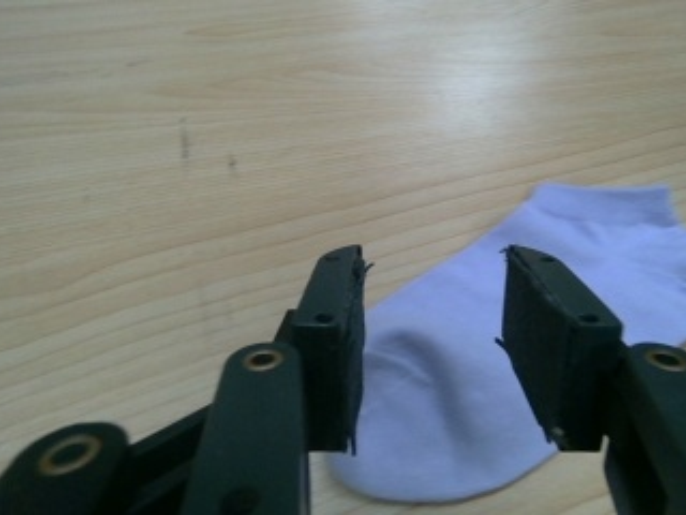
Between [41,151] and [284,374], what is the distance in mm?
218

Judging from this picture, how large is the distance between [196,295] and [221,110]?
0.110 metres

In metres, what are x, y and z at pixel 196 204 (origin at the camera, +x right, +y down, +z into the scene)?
(-0.064, -0.023, 0.212)

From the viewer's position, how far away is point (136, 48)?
0.916 feet

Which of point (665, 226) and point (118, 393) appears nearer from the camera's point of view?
point (118, 393)

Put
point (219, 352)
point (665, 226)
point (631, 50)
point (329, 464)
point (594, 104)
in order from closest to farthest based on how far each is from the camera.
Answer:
point (329, 464) → point (219, 352) → point (665, 226) → point (594, 104) → point (631, 50)

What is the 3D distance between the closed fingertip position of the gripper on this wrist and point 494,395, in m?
0.066

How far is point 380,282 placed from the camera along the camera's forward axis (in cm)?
19.0

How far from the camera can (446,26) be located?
30.4 centimetres

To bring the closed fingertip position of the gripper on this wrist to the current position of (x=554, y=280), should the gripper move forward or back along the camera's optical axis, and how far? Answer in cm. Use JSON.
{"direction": "back", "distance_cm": 2.7}

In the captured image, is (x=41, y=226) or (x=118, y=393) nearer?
(x=118, y=393)

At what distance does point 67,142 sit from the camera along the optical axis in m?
0.234

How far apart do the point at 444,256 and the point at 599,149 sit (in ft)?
0.386

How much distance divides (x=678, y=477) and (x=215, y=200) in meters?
0.197

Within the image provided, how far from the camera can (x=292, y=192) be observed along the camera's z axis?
21.8 centimetres

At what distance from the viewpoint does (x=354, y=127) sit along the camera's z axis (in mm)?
243

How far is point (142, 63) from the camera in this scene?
0.271 metres

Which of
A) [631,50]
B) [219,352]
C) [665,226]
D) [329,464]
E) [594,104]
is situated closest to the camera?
[329,464]

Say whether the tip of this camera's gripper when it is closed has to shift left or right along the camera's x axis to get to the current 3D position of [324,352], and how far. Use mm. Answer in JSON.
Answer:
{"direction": "left", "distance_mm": 23}

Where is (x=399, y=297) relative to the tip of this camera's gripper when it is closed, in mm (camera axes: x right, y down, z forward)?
(3, 8, 73)

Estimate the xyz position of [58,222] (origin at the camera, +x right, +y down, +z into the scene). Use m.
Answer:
(-0.119, -0.015, 0.206)

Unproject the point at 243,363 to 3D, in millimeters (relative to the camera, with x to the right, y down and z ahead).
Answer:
(-15, 16, 73)

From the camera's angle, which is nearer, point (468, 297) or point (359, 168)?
point (468, 297)

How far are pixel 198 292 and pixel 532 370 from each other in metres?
0.137

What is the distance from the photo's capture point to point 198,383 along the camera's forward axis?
0.548 ft

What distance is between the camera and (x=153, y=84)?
260 millimetres
